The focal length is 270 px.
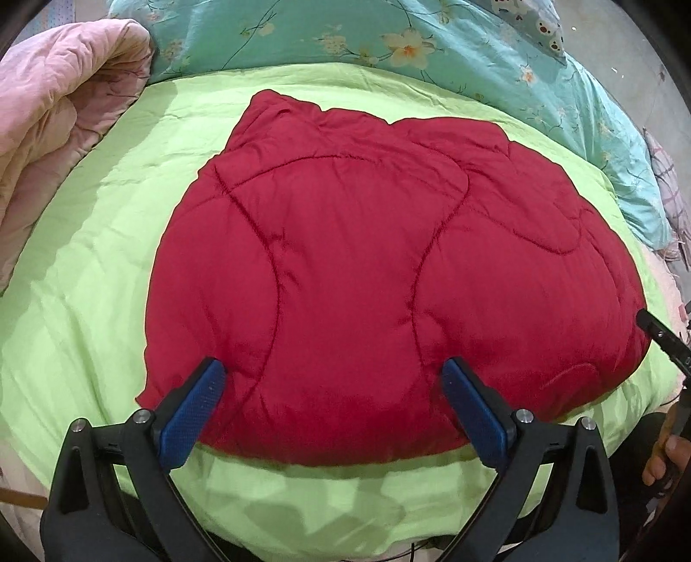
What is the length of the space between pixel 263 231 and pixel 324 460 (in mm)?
112

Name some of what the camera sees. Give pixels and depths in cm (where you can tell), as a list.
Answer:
- pink quilt (52, 121)
- folded red quilted garment (367, 268): 11.2 cm
- lime-green bed cover (108, 225): 21.4 cm

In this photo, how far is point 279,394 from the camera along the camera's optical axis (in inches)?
3.69

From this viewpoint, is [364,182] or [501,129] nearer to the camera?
[364,182]

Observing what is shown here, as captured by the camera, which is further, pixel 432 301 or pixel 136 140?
pixel 136 140

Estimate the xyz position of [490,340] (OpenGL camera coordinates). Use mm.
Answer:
(69, -25, -101)

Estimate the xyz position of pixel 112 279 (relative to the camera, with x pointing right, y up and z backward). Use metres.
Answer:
(-0.201, 0.004, -0.183)

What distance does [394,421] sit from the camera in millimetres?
96

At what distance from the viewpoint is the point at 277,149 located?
0.154 meters

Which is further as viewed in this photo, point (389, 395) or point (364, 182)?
point (364, 182)

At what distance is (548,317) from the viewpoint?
0.103m

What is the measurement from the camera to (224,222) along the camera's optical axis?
0.126 meters

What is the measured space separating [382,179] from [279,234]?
2.60 inches

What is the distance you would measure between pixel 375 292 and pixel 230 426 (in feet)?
0.282

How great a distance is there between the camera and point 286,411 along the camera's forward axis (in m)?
0.093

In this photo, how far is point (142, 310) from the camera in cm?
17.3

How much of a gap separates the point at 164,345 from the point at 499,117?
69.1 centimetres

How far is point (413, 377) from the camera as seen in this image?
9.8cm
